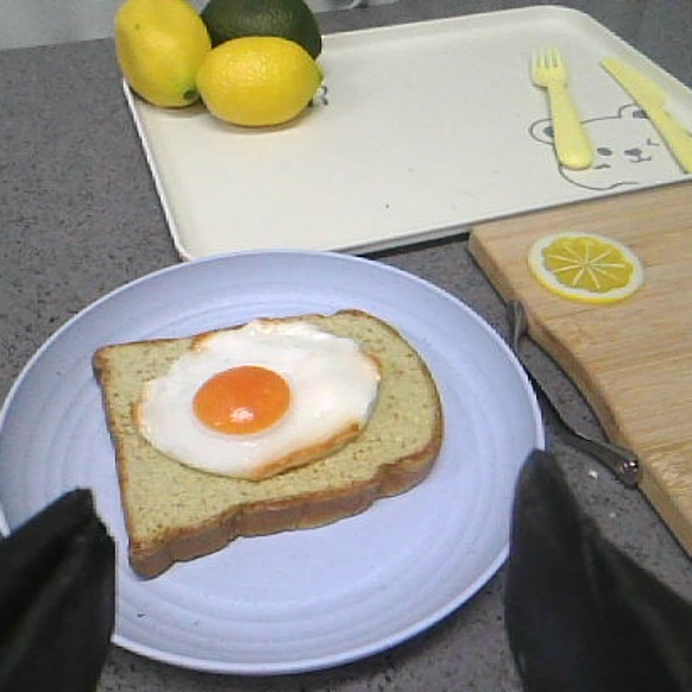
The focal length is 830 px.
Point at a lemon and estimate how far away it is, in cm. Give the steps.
Pixel: (163, 38)
Endpoints: (117, 53), (207, 53)
Size in the image = 207 - 117 = 90 px
True size ≈ 6.4 cm
Depth = focal length × true size / size in the image = 830 × 6.4 / 90 = 59.0 cm
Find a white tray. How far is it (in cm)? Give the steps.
Pixel: (425, 144)
Endpoints: (156, 183), (670, 77)
Size in the image = √((670 - 156)² + (183 - 77)²) = 525 px
True size ≈ 37.6 cm
Depth = focal length × true size / size in the image = 830 × 37.6 / 525 = 59.4 cm
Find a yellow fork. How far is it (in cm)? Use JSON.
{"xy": [547, 63], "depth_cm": 62.5}
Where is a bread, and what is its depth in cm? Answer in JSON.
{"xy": [185, 511], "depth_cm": 32.0}
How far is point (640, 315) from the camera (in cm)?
41.0
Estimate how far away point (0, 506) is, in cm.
31.2
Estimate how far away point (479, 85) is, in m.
0.615
